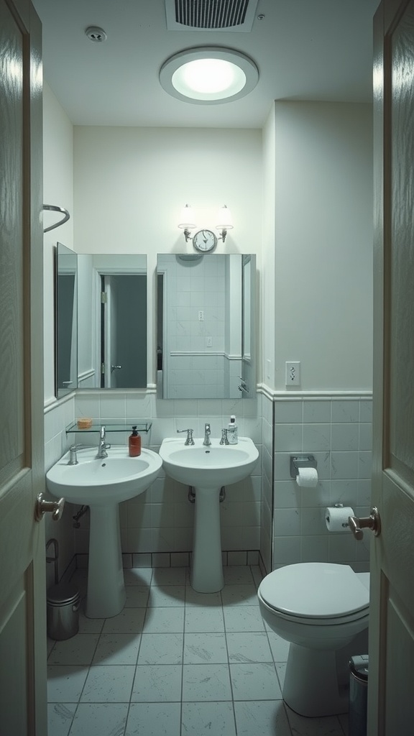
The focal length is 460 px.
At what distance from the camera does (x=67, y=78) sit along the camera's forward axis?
216cm

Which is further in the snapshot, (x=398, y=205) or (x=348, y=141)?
(x=348, y=141)

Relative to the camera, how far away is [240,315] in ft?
9.04

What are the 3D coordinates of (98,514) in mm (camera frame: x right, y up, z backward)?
(-540, -725, -2303)

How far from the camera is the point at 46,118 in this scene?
220 centimetres

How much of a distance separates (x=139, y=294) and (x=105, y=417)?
0.76m

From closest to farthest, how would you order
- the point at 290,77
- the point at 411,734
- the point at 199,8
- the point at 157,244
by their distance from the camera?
the point at 411,734 < the point at 199,8 < the point at 290,77 < the point at 157,244

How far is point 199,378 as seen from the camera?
275 cm

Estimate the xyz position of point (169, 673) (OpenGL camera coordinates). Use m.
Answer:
(-0.15, -1.25, -1.90)

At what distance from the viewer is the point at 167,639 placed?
2133 mm

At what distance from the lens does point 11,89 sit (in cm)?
91

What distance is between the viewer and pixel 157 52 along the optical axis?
1931mm

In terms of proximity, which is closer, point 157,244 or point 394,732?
point 394,732

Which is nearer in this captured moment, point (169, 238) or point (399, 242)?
point (399, 242)

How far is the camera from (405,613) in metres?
0.90

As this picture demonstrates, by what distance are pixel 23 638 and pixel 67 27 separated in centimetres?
204

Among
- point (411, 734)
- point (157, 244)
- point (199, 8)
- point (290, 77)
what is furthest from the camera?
point (157, 244)

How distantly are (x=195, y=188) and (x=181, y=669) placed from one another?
243cm

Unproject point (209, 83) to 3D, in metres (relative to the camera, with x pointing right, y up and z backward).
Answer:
(0.01, 1.36, -2.23)

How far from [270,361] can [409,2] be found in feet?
5.72

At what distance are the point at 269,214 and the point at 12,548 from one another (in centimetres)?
213

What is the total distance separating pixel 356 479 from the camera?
2.44m

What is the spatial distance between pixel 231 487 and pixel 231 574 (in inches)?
19.4
